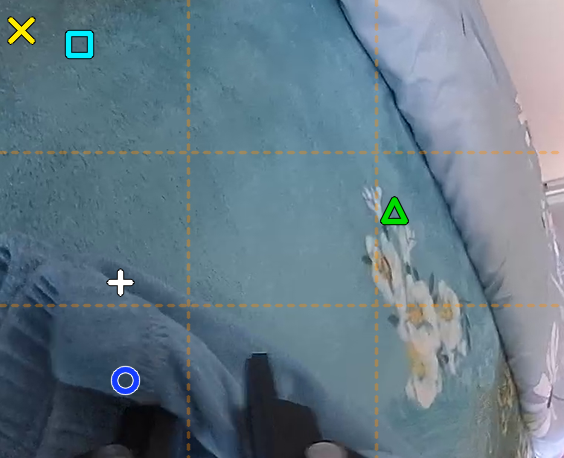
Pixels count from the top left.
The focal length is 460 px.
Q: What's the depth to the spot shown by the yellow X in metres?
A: 0.140 m.
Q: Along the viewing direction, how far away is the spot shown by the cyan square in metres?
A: 0.160 m.
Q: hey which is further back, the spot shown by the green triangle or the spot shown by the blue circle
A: The spot shown by the green triangle.
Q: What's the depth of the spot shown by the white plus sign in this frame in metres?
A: 0.150 m.
